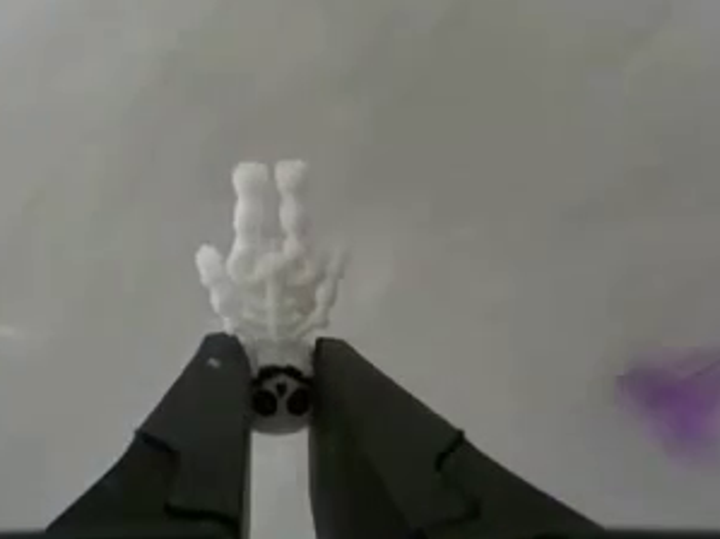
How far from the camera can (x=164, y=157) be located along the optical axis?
156mm

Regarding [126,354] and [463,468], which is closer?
[463,468]

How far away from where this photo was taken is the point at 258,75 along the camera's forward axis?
0.15 metres

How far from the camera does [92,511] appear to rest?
0.06m

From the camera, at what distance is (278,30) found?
0.15 metres

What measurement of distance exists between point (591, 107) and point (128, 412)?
0.383ft

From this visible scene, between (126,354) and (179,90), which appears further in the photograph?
(126,354)

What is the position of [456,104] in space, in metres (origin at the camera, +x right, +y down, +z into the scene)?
(0.017, -0.031, 0.152)

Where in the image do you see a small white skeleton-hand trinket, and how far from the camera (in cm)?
(268, 268), 11.7 cm

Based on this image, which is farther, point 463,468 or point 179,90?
point 179,90

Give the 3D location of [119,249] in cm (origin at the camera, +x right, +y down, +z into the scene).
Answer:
(-5.2, -0.4, 16.3)

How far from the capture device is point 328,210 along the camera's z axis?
0.16 m

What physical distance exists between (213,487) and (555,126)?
0.360ft

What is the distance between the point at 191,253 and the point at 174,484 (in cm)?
10.2

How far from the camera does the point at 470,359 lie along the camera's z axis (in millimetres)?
170

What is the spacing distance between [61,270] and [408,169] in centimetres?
7.8

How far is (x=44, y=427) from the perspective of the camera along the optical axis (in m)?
0.18

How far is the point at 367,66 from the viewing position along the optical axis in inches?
5.89
